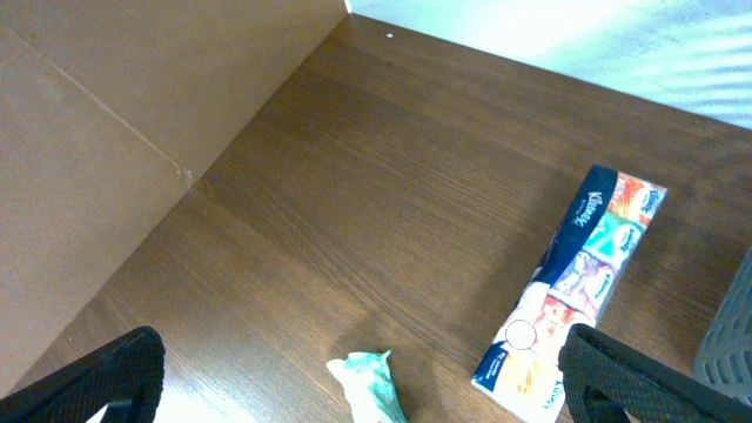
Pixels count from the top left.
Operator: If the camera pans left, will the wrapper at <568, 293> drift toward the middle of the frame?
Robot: No.
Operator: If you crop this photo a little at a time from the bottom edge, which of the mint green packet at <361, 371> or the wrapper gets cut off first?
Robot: The mint green packet.
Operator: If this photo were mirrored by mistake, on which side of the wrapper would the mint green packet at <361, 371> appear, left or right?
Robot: Right.
